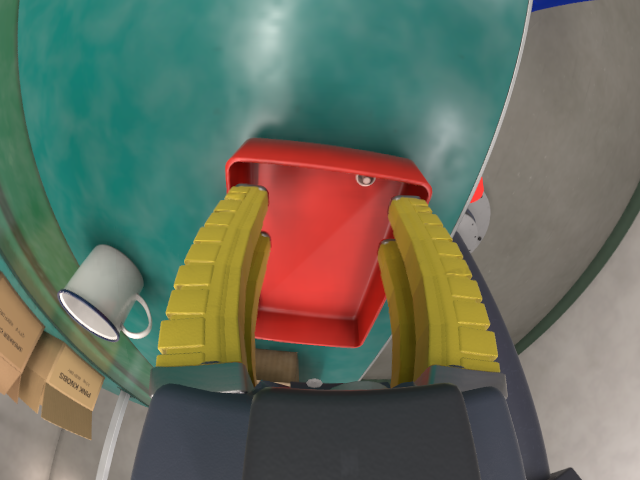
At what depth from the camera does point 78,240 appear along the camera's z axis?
0.228 metres

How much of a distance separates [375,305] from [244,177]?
0.493ft

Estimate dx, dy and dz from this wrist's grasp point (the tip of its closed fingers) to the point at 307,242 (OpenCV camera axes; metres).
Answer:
(-0.014, 0.009, 0.068)

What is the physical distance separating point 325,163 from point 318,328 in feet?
0.619

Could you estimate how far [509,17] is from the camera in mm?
92

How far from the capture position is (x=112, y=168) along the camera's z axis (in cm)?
17.2

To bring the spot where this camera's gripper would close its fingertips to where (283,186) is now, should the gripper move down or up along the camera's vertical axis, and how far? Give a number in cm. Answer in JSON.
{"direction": "up", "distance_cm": 3.1}

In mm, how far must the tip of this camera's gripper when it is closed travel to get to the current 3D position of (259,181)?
68

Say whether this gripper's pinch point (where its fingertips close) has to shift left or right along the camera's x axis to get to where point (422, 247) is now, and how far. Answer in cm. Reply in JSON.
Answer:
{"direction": "right", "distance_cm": 3.8}

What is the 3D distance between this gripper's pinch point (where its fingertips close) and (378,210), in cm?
6.3

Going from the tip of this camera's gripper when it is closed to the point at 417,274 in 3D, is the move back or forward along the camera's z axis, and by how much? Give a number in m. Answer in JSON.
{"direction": "back", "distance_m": 0.053}

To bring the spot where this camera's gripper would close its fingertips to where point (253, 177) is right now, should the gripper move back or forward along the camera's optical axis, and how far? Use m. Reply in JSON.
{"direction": "forward", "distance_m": 0.031}

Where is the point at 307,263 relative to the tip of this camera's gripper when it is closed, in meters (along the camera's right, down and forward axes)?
(-0.015, 0.028, 0.083)

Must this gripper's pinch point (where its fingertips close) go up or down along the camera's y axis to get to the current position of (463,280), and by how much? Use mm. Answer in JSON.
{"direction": "down", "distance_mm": 22}

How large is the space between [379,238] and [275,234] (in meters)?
0.085

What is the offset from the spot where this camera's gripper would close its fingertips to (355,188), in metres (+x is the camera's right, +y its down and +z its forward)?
(0.021, -0.029, 0.035)

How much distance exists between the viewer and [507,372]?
483mm

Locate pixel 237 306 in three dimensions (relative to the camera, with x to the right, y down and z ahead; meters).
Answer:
(-0.024, 0.020, 0.073)

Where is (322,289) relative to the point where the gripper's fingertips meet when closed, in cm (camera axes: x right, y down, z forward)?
(-0.2, 5.6, 10.5)

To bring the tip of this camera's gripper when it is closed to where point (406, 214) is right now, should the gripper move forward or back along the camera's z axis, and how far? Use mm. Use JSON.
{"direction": "back", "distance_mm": 24}
